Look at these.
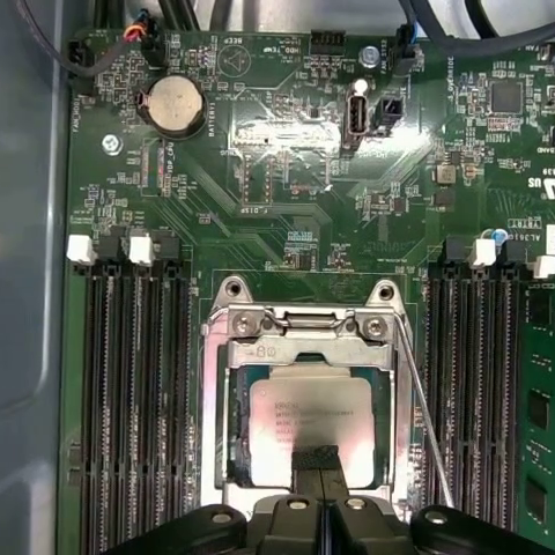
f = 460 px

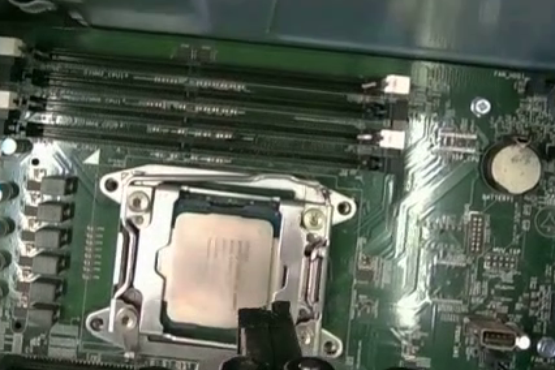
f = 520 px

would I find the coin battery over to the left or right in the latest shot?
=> Right
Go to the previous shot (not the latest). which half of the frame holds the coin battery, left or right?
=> Left
